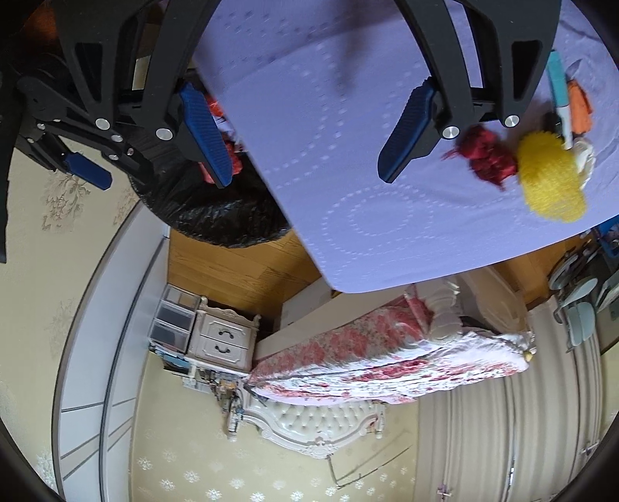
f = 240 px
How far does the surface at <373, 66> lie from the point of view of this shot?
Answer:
4.4 in
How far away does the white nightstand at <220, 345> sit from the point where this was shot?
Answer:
64.9 in
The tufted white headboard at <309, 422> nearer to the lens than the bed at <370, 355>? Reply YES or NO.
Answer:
NO
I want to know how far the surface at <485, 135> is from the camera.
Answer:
4.8 in
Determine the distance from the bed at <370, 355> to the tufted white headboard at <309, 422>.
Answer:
72.2 in
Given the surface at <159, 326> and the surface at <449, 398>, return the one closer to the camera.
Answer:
The surface at <159, 326>
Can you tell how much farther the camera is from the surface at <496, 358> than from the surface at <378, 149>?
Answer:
24.2 in
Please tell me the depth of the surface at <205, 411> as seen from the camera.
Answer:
62.8 in
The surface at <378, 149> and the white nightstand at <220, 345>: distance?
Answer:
74.0 in
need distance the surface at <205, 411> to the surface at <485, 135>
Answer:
95.4 in
